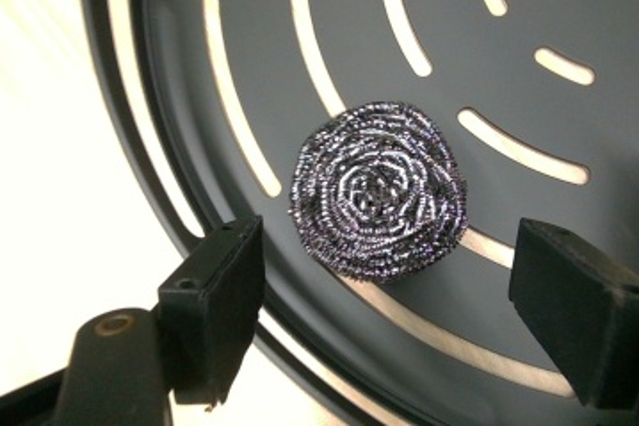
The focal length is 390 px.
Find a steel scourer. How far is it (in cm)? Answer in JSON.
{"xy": [378, 202], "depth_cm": 11.9}
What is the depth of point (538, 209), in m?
0.154
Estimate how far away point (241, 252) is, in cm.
8.2
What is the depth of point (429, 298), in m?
0.154
